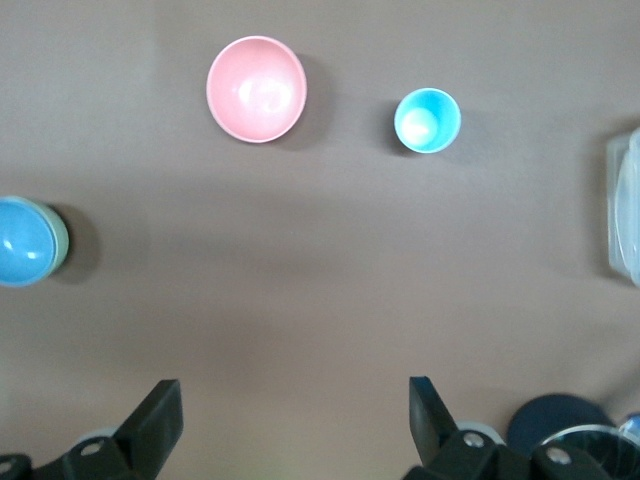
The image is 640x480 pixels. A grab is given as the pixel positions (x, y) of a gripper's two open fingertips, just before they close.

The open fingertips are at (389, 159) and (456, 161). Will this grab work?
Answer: No

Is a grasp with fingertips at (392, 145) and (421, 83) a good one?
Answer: Yes

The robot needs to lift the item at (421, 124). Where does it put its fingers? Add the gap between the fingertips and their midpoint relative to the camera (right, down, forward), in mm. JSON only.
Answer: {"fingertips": [[395, 144], [436, 87]], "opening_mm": 90, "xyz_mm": [126, -169, 523]}

